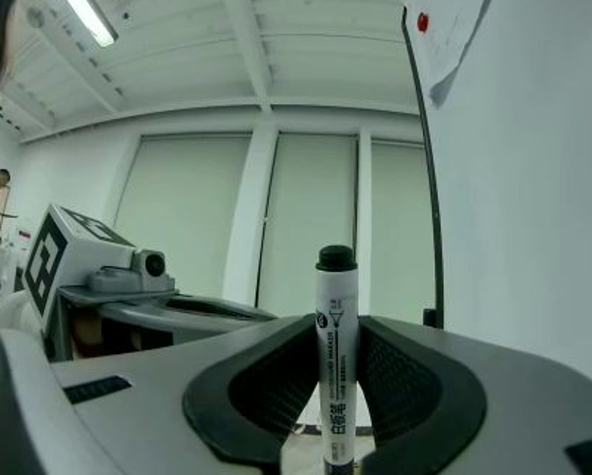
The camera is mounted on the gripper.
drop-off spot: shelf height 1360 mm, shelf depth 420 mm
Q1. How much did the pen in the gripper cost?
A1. I can't tell its price from the photo.

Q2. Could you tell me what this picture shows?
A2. A gripper with black, textured fingers holds a whiteboard marker upright in a white room with tall covered windows.

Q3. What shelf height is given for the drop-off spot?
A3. The shelf height given is 1360 mm.

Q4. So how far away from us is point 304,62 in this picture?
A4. 5.1 feet

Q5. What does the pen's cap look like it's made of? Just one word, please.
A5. Plastic

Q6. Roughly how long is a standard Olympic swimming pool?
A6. 50 metres

